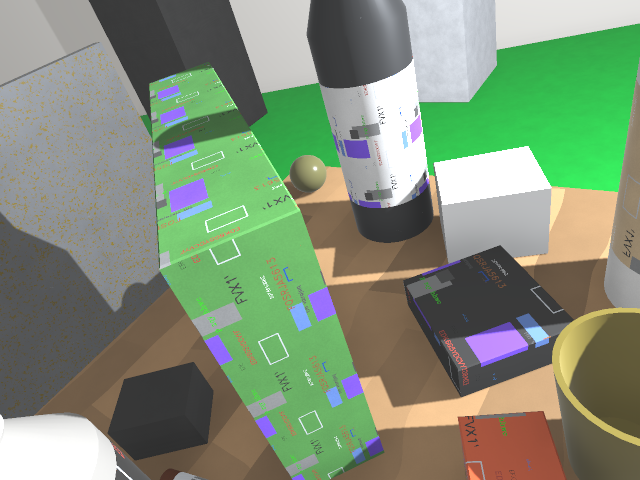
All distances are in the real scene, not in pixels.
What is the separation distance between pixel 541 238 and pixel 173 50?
224.2 cm

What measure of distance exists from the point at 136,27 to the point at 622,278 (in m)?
2.480

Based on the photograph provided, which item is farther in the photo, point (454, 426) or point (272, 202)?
point (454, 426)

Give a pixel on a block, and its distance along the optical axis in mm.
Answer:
[162, 412], 291 mm

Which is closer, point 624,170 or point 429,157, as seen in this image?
point 624,170

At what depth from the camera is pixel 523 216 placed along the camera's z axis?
340 mm

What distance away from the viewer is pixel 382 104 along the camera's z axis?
341 mm

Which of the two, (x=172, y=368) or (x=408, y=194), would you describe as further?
(x=408, y=194)

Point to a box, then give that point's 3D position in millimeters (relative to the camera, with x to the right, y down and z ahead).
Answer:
[253, 279], at (-25, 15, 174)

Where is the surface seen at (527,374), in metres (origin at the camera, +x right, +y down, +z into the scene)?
(0.131, 0.085, 0.286)

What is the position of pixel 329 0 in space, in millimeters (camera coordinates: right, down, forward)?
(6, -164, 310)

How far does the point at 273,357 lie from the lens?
199 mm

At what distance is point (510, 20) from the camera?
2.482m

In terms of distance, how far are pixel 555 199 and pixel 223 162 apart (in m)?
0.323

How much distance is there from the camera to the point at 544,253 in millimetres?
360

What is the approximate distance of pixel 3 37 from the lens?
3.245 m

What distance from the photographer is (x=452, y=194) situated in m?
0.347

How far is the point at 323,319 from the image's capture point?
197mm

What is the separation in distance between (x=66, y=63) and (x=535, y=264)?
0.662m
